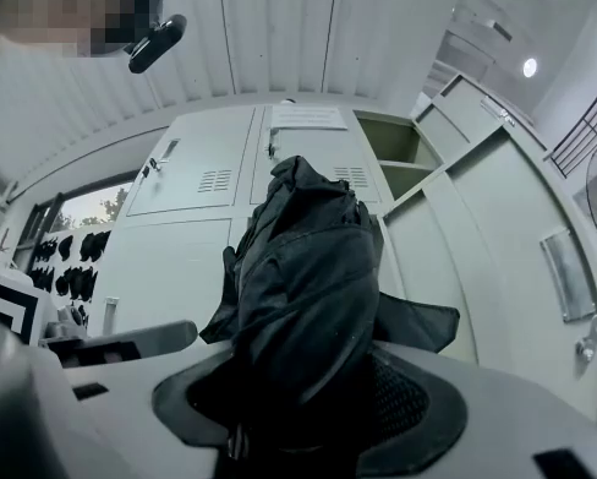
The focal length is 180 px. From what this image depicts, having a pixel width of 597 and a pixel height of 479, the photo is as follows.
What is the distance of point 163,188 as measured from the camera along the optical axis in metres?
0.365

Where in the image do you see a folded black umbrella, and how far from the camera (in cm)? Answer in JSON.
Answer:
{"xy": [305, 294], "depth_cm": 8.6}

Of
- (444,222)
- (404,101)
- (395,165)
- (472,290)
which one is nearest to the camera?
(472,290)

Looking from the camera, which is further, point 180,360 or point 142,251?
point 142,251

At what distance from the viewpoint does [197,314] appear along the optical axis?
24.4 centimetres

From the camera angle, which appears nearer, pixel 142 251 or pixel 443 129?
pixel 142 251

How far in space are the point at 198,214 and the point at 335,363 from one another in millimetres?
344

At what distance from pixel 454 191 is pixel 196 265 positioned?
16.06 inches

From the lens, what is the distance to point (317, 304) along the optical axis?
8.3 centimetres

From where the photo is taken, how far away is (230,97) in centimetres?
130.3

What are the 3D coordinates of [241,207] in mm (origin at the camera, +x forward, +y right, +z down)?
(338, -107, -60)

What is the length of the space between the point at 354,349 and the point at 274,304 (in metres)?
0.046

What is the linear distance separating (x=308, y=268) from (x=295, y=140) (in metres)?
0.446

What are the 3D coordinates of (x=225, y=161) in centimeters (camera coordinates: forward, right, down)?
(40.4, -17.1, -18.5)

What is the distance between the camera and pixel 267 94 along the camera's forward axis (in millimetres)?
1318

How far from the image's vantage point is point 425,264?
24.6cm

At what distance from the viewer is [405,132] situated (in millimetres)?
607

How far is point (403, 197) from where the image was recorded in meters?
0.286
